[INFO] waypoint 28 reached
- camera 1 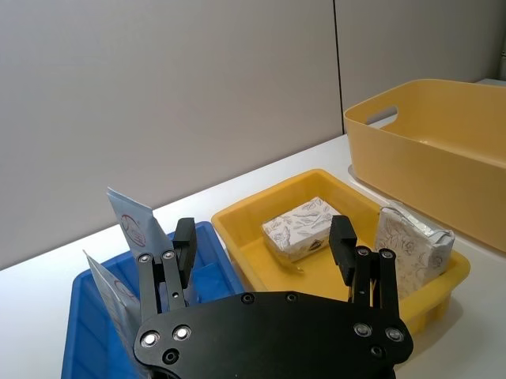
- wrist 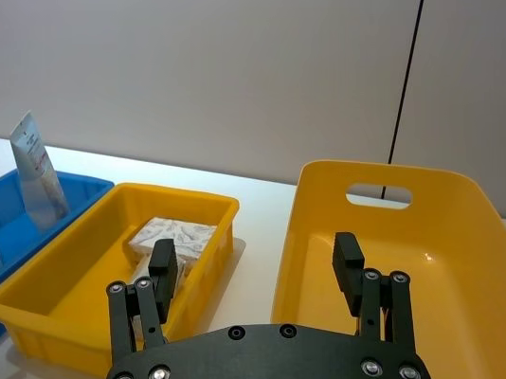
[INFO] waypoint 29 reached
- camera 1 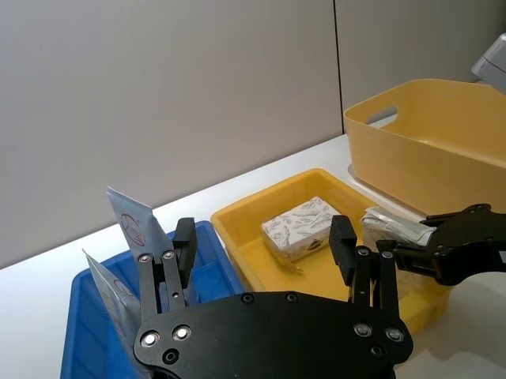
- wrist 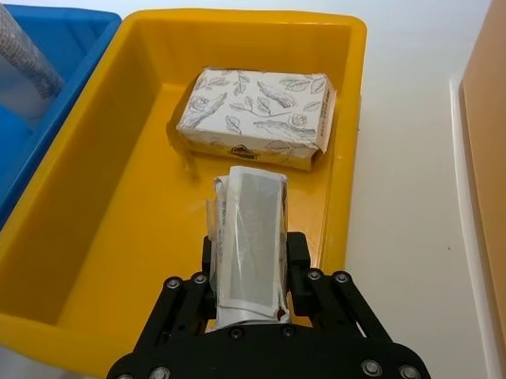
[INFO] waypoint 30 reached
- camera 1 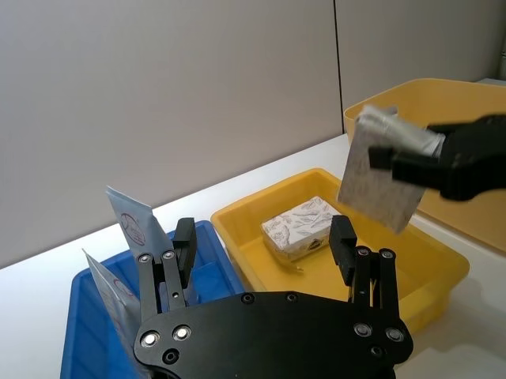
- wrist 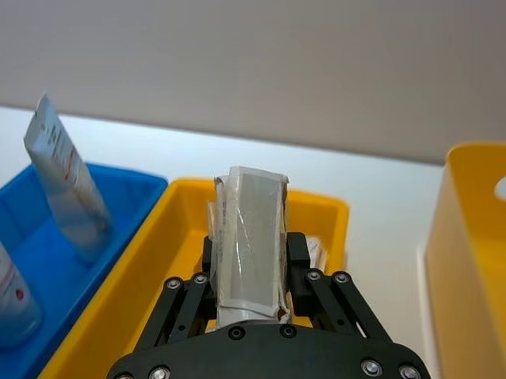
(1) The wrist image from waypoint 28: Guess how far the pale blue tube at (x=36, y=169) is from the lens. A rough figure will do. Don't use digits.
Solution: Forty-three centimetres
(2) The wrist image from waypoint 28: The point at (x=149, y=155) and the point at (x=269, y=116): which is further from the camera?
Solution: The point at (x=149, y=155)
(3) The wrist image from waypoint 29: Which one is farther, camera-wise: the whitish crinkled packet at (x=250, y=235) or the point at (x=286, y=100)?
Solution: The point at (x=286, y=100)
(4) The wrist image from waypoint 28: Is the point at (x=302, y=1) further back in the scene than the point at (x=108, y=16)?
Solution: No
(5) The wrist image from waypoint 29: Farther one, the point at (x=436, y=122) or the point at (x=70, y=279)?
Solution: The point at (x=436, y=122)
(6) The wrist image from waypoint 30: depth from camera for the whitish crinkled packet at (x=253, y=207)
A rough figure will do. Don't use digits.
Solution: Fifteen centimetres
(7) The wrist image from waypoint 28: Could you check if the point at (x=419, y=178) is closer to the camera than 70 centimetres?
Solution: Yes
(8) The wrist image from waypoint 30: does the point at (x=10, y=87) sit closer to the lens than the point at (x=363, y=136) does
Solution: No
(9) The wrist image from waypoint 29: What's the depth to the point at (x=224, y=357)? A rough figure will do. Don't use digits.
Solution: Eleven centimetres
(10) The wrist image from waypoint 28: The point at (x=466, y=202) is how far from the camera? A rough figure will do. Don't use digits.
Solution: Forty-one centimetres
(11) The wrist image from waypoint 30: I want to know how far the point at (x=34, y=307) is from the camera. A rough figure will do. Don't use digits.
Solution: Thirty-two centimetres
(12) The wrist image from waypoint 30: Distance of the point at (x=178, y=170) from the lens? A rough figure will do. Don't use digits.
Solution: Forty-nine centimetres
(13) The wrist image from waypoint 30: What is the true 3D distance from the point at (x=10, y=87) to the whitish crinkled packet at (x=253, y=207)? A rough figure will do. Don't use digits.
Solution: Sixty-six centimetres
